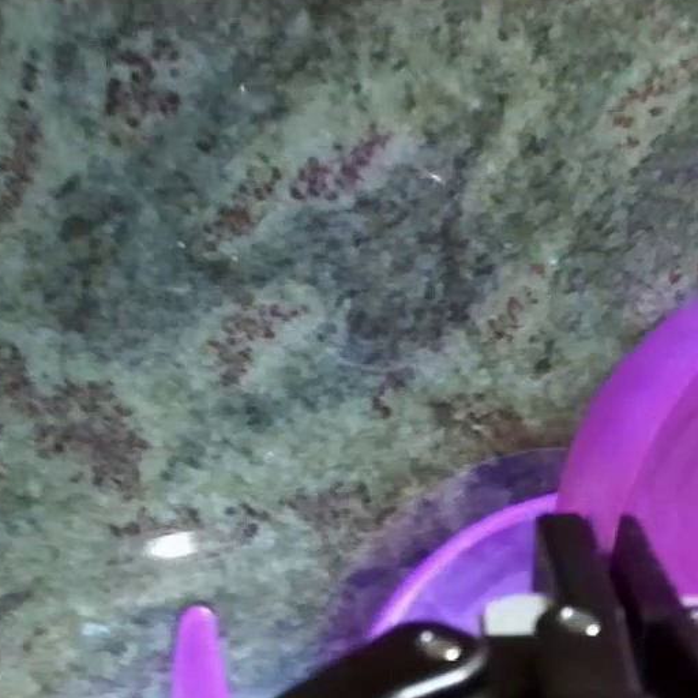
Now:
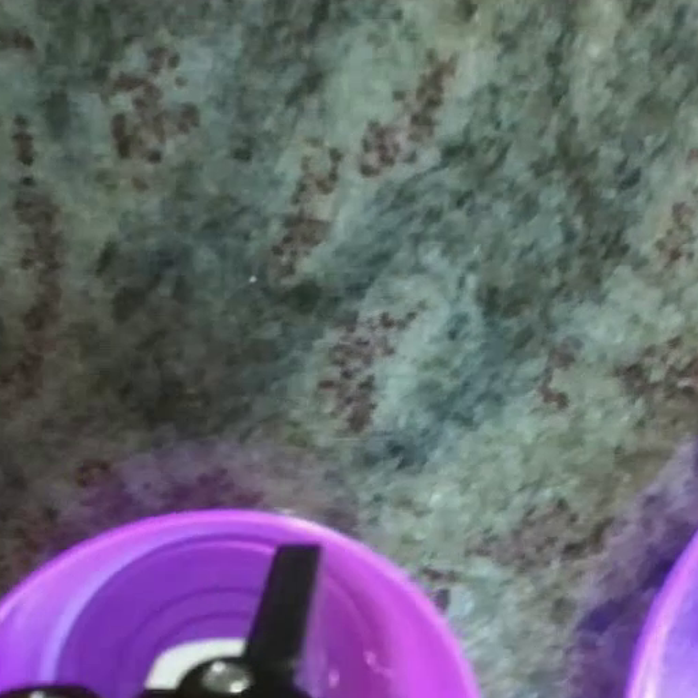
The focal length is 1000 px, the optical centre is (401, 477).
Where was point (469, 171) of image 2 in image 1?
[372, 222]
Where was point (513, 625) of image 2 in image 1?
[298, 565]
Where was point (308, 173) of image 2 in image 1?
[251, 180]
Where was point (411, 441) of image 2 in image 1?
[264, 406]
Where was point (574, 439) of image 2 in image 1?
[385, 443]
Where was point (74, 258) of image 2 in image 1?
[42, 178]
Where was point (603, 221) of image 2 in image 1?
[456, 292]
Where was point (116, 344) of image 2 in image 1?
[55, 257]
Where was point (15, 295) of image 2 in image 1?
out of view
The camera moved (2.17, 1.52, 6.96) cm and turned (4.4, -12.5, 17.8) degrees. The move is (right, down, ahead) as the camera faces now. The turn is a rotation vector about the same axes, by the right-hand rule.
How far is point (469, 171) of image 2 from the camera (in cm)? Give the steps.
Same point in image 1: (372, 222)
Lens distortion: small
Without the rotation = (372, 222) rotated by (-4.4, 12.5, -17.8) degrees = (523, 287)
Disparity in y = 287 - 171 = 116 px
Pixels from centre = 287 - 477 = -190 px
Depth = (focal length * move down - pixels from centre * move ahead) / disparity = (1000 * 1.52 - (-190) * 6.96) / 116 = (1520 - (-1322.4)) / 116 = 2842.4 / 116 = 24.5 cm
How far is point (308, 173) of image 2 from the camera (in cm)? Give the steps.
Same point in image 1: (251, 180)
Lens distortion: small
Without the rotation = (251, 180) rotated by (-4.4, 12.5, -17.8) degrees = (399, 290)
Disparity in y = 290 - 173 = 117 px
Pixels from centre = 290 - 477 = -187 px
Depth = (focal length * move down - pixels from centre * move ahead) / disparity = (1000 * 1.52 - (-187) * 6.96) / 117 = (1520 - (-1301.52)) / 117 = 2821.52 / 117 = 24.1 cm
